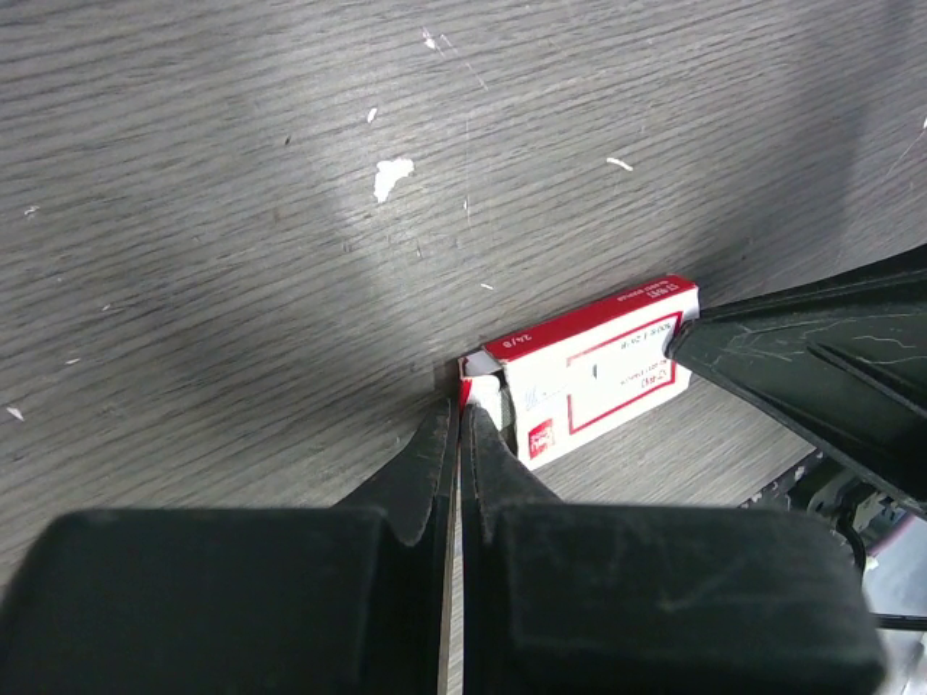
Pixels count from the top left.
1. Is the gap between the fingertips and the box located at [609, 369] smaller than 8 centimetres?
yep
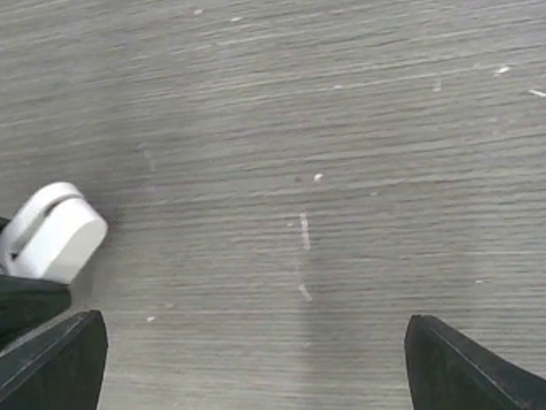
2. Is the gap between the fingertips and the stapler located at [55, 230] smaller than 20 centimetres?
yep
